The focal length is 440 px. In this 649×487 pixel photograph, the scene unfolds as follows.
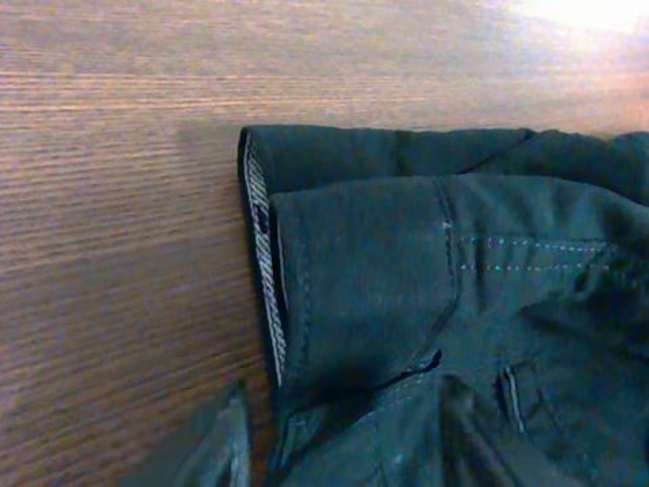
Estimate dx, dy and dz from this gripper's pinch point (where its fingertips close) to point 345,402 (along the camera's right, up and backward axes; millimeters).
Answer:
(2, -13, -36)

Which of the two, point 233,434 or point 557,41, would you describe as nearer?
point 233,434

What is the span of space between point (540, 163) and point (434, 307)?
0.135 meters

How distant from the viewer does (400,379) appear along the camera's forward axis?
136 millimetres

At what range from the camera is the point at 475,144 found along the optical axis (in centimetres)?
20.7

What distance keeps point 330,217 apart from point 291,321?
0.101 ft

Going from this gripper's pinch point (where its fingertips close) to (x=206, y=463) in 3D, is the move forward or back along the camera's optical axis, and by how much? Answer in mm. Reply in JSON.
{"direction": "back", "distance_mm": 27}

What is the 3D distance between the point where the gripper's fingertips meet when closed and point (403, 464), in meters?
0.053

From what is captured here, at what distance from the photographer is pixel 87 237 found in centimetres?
13.3

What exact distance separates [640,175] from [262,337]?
0.236m

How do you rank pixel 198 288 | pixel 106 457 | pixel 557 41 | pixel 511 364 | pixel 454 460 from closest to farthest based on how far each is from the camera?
pixel 454 460 < pixel 106 457 < pixel 198 288 < pixel 511 364 < pixel 557 41

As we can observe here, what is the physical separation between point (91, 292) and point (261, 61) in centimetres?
11.9

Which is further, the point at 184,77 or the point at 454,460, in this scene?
the point at 184,77

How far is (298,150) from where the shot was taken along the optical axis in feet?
0.519

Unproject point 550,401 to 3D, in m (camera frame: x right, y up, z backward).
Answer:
(0.087, -0.061, -0.164)

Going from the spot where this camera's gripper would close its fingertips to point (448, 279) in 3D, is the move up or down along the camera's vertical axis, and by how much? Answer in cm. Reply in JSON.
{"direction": "up", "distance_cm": 2.3}

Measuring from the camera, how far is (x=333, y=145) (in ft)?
0.544

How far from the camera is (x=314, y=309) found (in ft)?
0.375

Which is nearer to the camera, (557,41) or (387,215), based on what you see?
(387,215)

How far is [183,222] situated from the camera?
0.147 meters

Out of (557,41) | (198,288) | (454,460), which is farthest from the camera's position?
(557,41)

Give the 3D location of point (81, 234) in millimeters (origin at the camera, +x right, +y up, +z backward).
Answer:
(-71, 3, -132)

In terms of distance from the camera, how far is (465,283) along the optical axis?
0.134 meters

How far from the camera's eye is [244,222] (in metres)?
0.155

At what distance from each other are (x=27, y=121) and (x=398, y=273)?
0.123 meters

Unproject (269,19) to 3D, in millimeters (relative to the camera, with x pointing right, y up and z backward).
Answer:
(-25, 103, -204)

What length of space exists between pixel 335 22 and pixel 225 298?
0.518 feet
